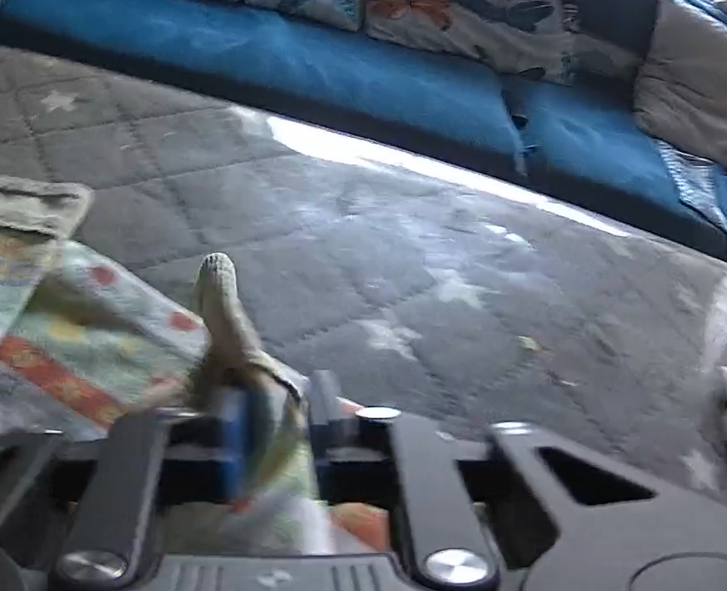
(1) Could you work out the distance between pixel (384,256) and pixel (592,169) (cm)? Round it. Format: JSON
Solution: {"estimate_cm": 105}
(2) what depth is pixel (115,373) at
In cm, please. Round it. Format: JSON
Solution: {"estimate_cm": 19}
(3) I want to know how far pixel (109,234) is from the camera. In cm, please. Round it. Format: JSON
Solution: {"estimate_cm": 24}
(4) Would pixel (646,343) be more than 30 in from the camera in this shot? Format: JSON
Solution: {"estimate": false}
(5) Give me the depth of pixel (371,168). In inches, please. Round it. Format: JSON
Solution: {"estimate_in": 13}
